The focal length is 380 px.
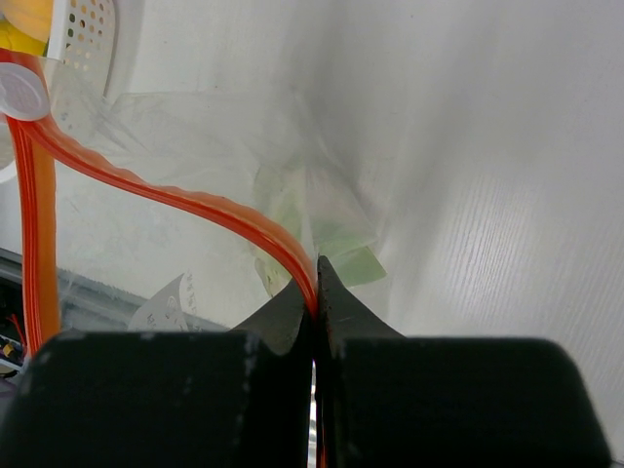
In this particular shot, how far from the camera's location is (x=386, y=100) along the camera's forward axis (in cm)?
32.7

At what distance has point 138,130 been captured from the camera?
0.380 m

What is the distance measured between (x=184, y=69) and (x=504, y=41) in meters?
0.278

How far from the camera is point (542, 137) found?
300 millimetres

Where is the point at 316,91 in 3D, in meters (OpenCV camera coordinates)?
(0.004, -0.121, 0.340)

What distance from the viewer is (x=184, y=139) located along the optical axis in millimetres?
380

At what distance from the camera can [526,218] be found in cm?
31.1

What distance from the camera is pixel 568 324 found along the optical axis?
321 millimetres

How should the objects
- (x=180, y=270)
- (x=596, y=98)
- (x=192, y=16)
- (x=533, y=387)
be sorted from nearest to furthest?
(x=533, y=387) < (x=596, y=98) < (x=192, y=16) < (x=180, y=270)

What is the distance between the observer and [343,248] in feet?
1.107

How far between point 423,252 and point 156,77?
300 mm

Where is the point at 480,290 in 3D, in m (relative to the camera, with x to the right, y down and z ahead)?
(0.149, 0.055, 0.336)

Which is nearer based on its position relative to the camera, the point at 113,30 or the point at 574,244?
the point at 574,244

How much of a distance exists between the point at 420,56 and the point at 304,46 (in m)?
0.099

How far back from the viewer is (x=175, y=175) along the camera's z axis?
0.385 m

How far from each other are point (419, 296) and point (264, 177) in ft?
0.598

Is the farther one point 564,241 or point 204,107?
point 204,107

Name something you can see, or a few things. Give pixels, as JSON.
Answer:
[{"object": "zipper strip", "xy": [195, 203]}]
